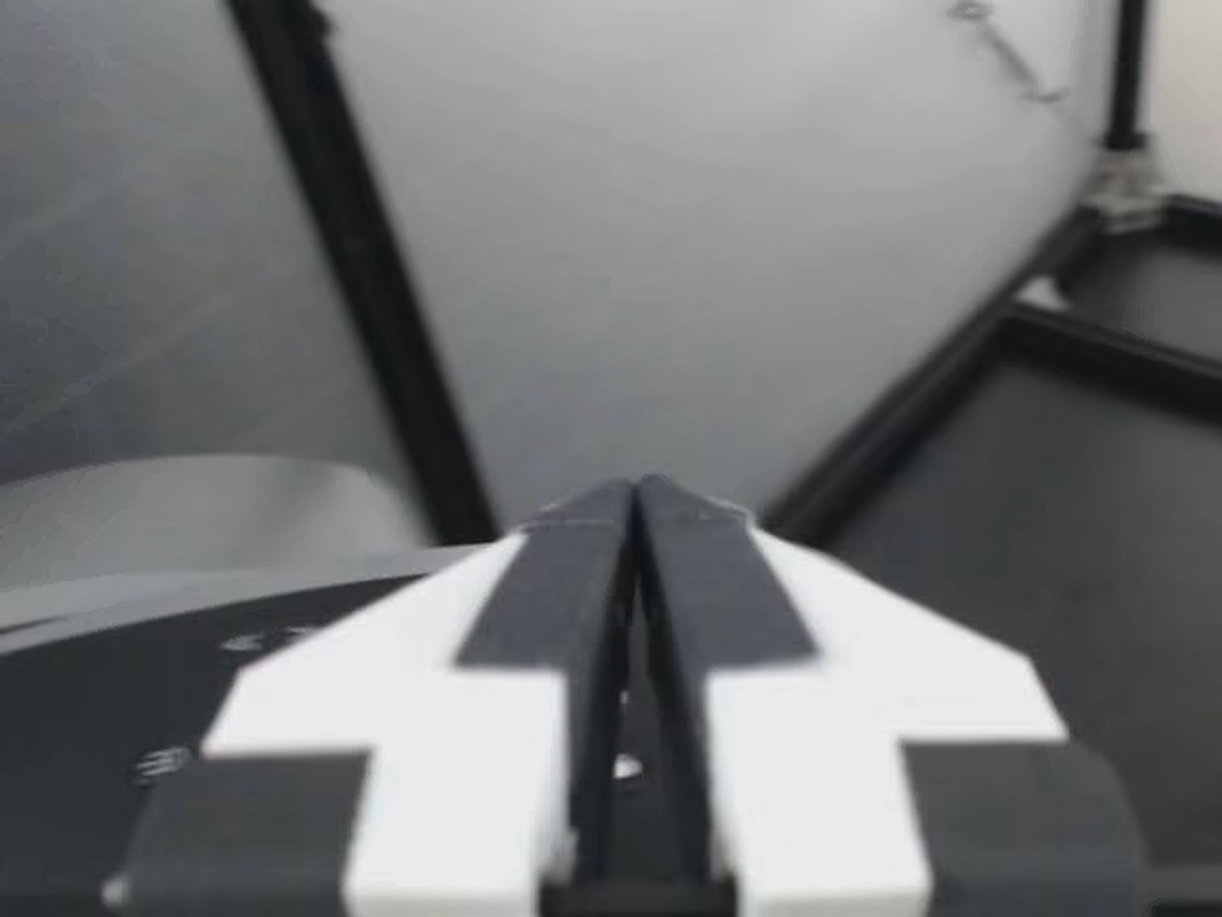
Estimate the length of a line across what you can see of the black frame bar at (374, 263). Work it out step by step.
True span: about 2.4 cm
Endpoints: (334, 280), (400, 254)
Span in the image = sqrt((400 - 334)^2 + (280 - 254)^2) = 71 px
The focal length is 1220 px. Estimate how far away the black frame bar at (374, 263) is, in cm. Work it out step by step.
Distance = focal length * true span / span in the image = 1220 * 2.4 / 71 = 41.2 cm
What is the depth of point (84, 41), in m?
0.33
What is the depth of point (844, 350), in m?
0.67
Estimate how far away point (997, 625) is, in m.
0.60
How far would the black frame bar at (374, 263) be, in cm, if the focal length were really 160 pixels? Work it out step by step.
Distance = focal length * true span / span in the image = 160 * 2.4 / 71 = 5.4 cm
